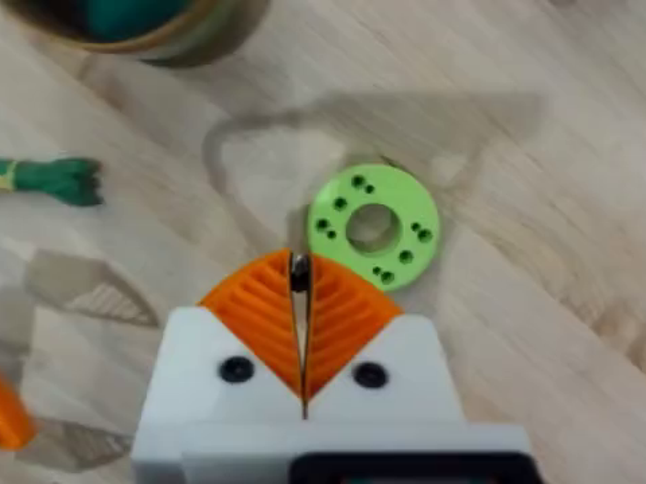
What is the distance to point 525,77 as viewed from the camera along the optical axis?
33.4cm

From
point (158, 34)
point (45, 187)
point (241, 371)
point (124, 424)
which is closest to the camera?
point (241, 371)

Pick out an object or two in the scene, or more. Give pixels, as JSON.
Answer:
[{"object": "small dark screw", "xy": [298, 273]}]

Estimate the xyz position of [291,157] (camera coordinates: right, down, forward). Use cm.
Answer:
(-2.2, -5.9, 34.4)

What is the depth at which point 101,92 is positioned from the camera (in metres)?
0.331

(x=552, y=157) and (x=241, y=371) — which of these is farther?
(x=552, y=157)

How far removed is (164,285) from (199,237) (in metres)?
0.047

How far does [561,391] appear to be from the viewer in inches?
15.34

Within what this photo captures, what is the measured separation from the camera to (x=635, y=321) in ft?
1.238

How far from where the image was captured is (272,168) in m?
0.346

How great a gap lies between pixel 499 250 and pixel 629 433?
18.3cm

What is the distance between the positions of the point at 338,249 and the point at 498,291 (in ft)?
0.412

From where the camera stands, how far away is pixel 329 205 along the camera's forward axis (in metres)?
0.333

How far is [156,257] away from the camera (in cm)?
36.1

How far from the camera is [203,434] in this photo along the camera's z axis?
10.8 cm

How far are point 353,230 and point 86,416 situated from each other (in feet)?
0.864

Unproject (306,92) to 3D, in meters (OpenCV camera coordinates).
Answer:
(-0.012, -0.102, 0.334)

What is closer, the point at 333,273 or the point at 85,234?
the point at 333,273
